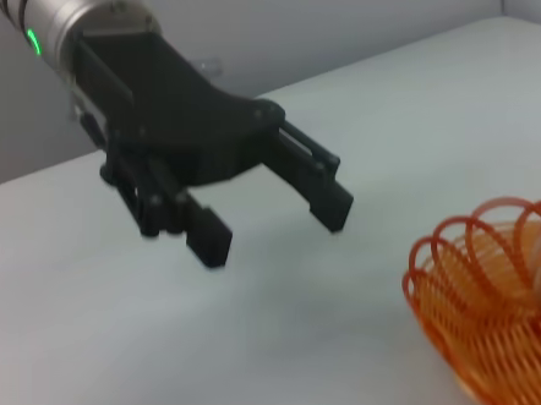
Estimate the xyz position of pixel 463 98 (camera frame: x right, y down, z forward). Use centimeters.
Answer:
(18.0, -9.7, 68.8)

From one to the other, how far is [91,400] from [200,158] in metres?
0.176

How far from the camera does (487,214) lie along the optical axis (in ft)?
1.599

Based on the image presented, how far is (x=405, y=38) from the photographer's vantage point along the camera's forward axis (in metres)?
0.888

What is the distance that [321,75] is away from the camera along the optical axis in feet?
2.858

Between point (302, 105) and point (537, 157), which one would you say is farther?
point (302, 105)

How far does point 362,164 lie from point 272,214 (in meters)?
0.094

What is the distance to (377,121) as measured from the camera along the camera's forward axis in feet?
2.274

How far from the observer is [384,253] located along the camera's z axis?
1.582 ft

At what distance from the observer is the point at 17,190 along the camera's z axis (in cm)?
78.1

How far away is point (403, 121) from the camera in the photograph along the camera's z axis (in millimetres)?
677

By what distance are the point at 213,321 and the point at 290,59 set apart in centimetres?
47.3

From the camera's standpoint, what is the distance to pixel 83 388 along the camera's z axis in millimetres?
437

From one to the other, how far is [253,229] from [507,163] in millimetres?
197

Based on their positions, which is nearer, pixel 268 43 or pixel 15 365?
pixel 15 365

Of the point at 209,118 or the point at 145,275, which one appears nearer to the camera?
the point at 209,118

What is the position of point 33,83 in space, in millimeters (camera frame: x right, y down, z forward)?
(-372, -187, 1212)

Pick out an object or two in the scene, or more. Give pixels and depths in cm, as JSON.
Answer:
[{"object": "basket", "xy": [492, 357], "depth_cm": 35.5}]
